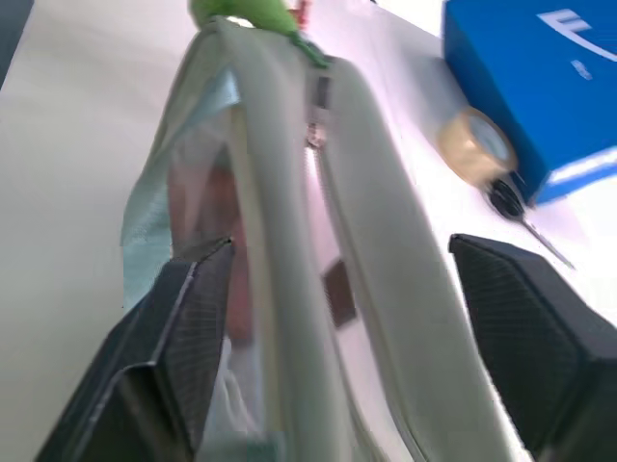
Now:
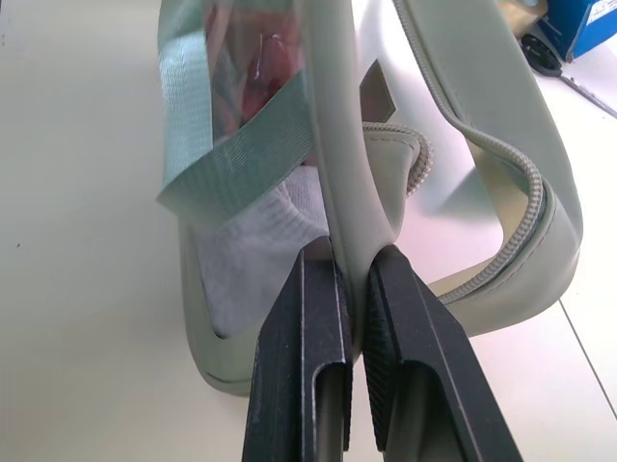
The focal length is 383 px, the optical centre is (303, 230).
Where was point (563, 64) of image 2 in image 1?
[526, 209]
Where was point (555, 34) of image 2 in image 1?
[522, 184]
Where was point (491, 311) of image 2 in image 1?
out of view
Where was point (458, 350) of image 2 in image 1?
on the gripper
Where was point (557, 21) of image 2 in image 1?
[523, 173]
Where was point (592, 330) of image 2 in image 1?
out of view
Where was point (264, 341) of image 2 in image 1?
on the gripper
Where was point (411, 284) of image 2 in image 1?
on the gripper
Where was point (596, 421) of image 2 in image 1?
out of view
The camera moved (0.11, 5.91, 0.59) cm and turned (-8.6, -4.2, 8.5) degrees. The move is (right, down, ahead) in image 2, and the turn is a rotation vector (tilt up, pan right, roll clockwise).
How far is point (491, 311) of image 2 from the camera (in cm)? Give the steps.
Match in image 1: out of view, so can't triangulate
Estimated depth ~ 10.4 cm
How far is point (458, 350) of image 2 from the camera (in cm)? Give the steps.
Match in image 1: it moves with the camera, so can't triangulate
Estimated depth ~ 6.2 cm
